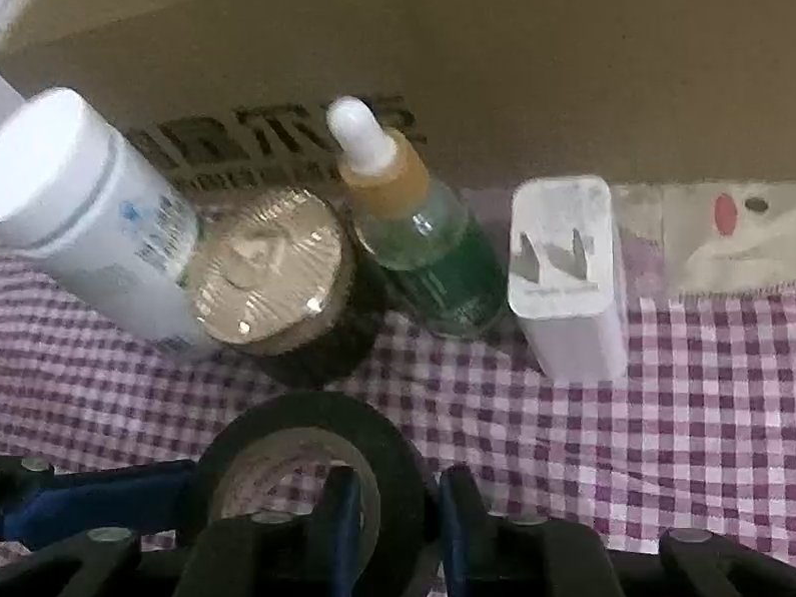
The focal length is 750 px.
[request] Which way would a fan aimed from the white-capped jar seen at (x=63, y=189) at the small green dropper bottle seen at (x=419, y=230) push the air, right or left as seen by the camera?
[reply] right
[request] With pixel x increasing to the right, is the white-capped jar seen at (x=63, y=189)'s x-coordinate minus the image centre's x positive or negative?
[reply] negative
